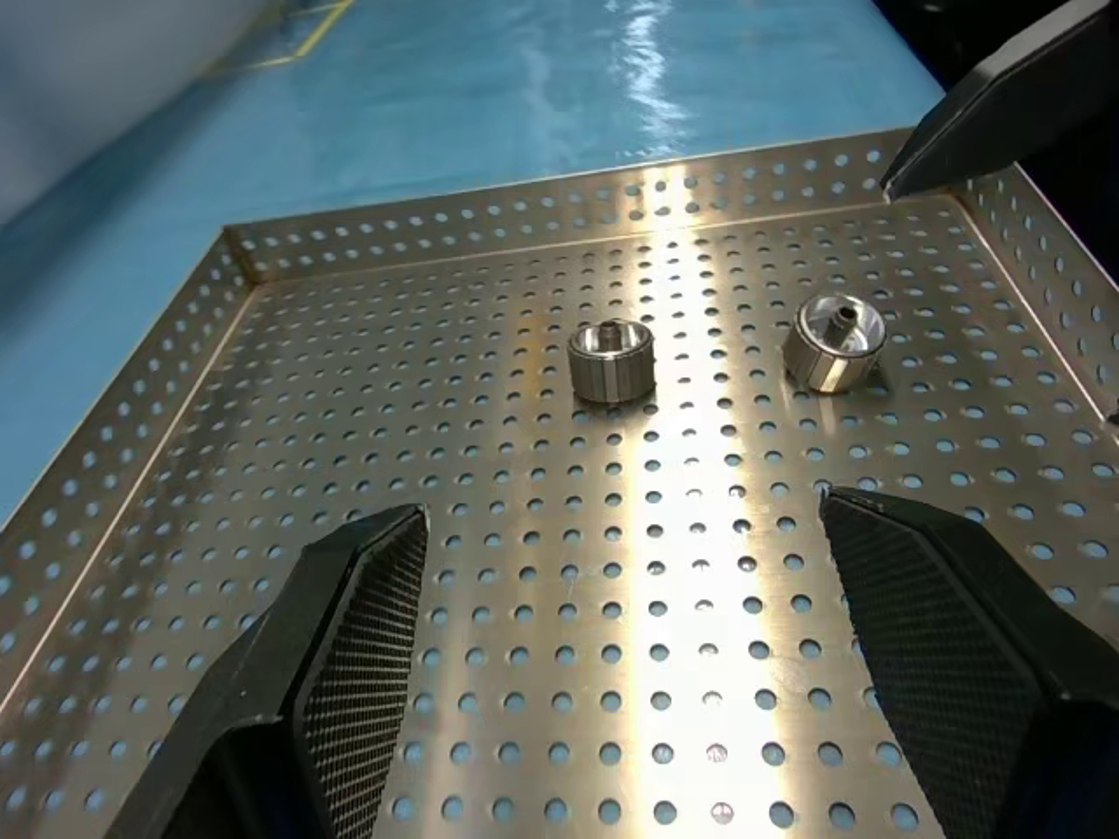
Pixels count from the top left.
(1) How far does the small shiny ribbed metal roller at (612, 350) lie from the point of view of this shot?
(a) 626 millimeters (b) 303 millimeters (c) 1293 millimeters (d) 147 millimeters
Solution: b
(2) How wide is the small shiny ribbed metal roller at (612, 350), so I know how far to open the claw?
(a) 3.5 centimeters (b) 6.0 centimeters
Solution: a
